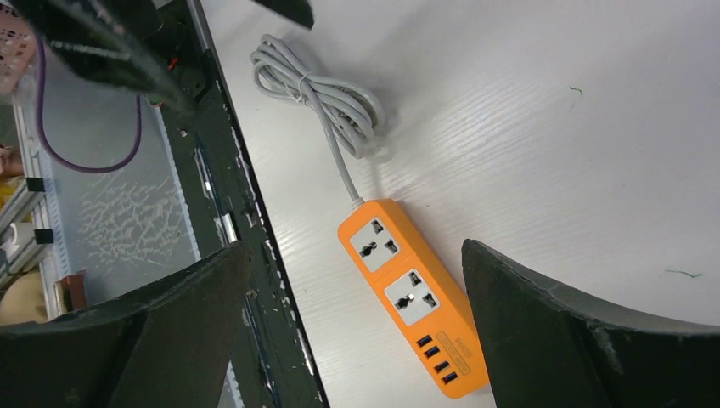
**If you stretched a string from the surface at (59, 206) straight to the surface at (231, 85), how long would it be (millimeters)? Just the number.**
483

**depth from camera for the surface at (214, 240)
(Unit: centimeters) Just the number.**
44.4

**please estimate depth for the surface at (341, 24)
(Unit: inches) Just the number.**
14.2

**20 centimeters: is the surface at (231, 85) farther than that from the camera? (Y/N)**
Y

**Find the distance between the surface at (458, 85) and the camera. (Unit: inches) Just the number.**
11.8

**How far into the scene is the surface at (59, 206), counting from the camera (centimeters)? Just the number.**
67.1

